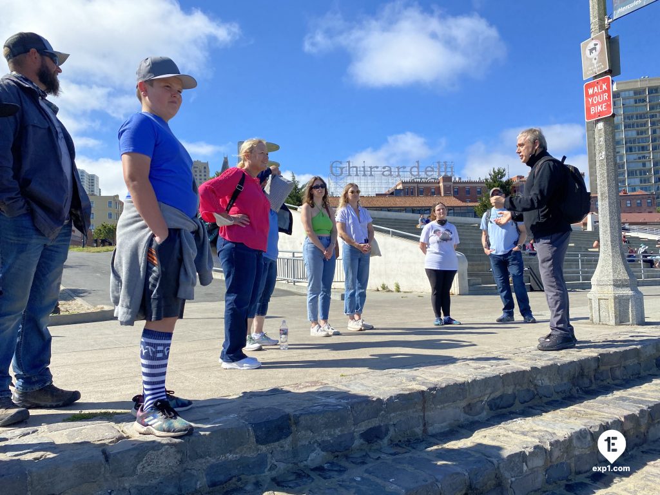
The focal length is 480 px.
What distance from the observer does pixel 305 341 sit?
518 centimetres

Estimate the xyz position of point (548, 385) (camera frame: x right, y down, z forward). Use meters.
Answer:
(1.74, 1.10, 3.86)

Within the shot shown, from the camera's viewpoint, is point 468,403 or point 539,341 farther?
point 539,341

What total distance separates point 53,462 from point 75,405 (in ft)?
3.40

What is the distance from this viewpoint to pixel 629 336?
16.9 ft

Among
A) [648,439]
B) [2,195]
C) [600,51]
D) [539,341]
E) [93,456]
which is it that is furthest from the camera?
[600,51]

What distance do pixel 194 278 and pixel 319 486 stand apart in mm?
1203

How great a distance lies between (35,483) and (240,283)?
2.07 m

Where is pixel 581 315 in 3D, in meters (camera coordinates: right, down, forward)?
(3.74, 1.01, 7.23)

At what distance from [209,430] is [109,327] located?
498cm

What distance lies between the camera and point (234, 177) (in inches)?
156

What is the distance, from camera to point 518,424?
3334 mm

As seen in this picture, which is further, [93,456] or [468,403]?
[468,403]

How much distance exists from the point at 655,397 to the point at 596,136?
3696mm

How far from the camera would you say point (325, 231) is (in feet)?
19.0

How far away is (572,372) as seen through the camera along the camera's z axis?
13.3ft

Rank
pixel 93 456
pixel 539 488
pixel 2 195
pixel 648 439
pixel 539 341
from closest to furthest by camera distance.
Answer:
pixel 93 456, pixel 2 195, pixel 539 488, pixel 648 439, pixel 539 341

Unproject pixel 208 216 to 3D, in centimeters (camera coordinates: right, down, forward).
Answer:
(-98, -25, 391)

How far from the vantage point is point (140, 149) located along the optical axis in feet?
7.89

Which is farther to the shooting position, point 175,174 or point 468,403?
point 468,403

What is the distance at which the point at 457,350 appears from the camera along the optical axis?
4469 mm

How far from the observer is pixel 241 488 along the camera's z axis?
2361 millimetres

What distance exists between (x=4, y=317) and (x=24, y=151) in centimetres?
88
